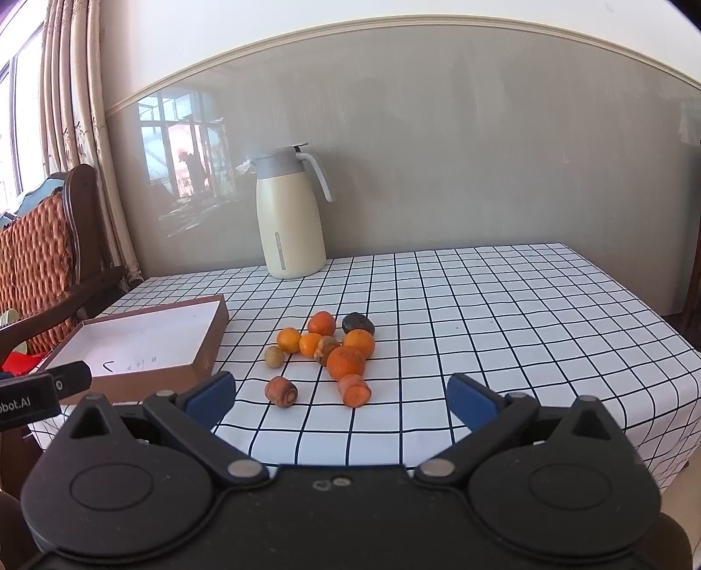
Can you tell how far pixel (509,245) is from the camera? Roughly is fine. 0.70 m
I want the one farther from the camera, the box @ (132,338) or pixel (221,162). Pixel (221,162)
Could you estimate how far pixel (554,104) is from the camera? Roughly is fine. 0.55 m
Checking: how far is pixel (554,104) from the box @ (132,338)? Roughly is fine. 1.04 m
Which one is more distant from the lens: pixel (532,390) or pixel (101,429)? Pixel (532,390)
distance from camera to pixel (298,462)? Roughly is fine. 0.26 m
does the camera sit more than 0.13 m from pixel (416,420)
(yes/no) Yes
